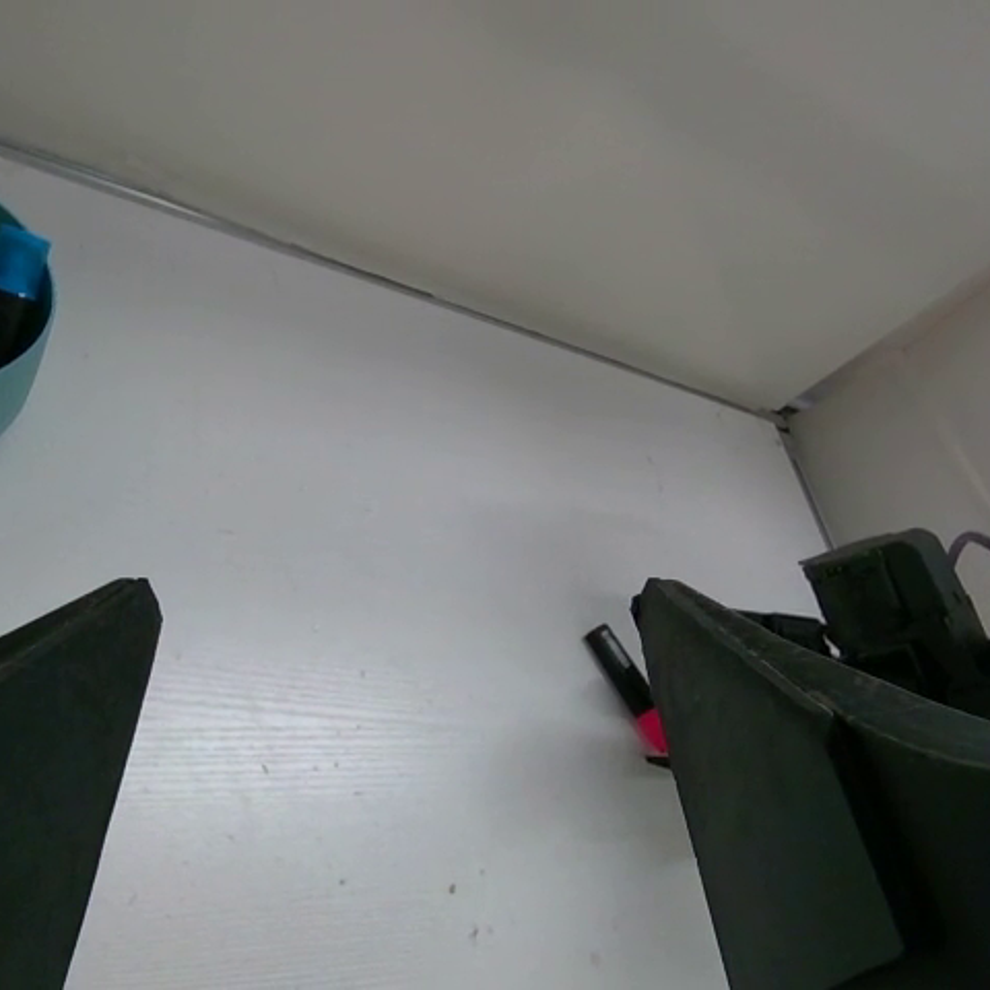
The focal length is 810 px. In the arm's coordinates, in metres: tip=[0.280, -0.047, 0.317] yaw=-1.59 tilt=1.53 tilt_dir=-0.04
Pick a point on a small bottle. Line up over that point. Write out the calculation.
Small bottle: at (3, 300)
Going straight down, the gripper lands at: (68, 891)
Offset right in the picture ≈ -0.112 m
Offset up in the picture ≈ 0.250 m
Picture right, in the arm's axes = (cos(yaw), sin(yaw)) = (cos(-1.59), sin(-1.59)) = (-0.019, -1.000)
Picture up, in the arm's axes = (-sin(yaw), cos(yaw)) = (1.000, -0.019)
Move = offset right × picture right + offset up × picture up = -0.112 × (-0.019, -1.000) + 0.250 × (1.000, -0.019) = (0.252, 0.107) m
New position = tip + move = (0.280, -0.047) + (0.252, 0.107) = (0.532, 0.060) m
Distance to move = √(0.252² + 0.107²) = 0.274 m
Already lined up (within 0.02 m)? 0.274 ≥ 0.02, so no
